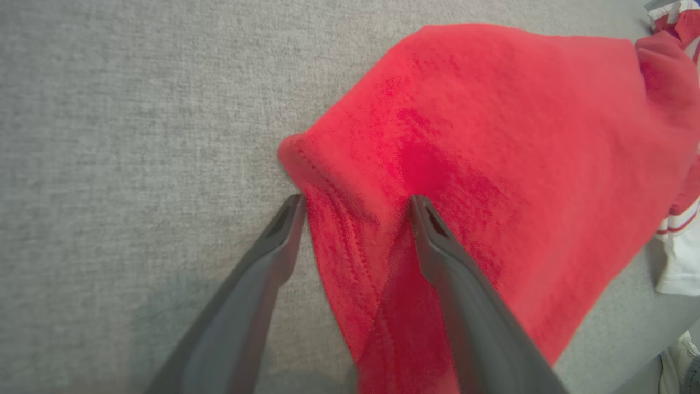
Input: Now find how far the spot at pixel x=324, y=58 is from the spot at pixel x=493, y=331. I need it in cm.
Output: approximately 11.0cm
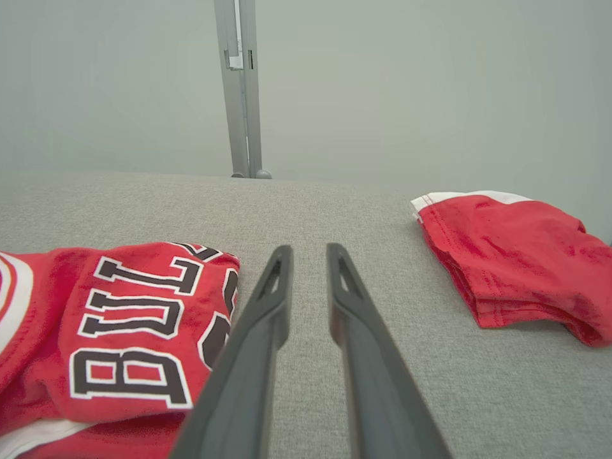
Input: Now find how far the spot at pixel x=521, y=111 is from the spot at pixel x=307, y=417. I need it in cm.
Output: approximately 71.4cm
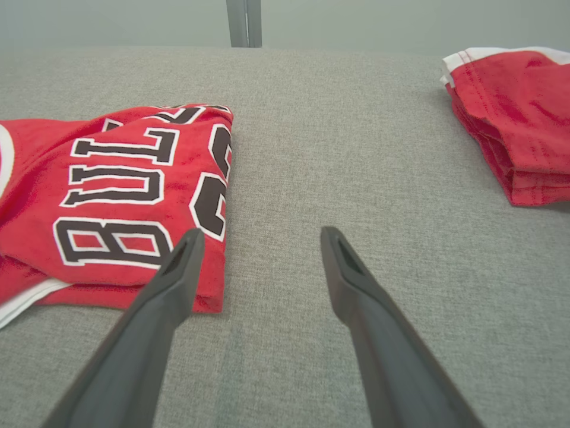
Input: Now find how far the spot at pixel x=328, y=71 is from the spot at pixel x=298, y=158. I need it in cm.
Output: approximately 14.1cm
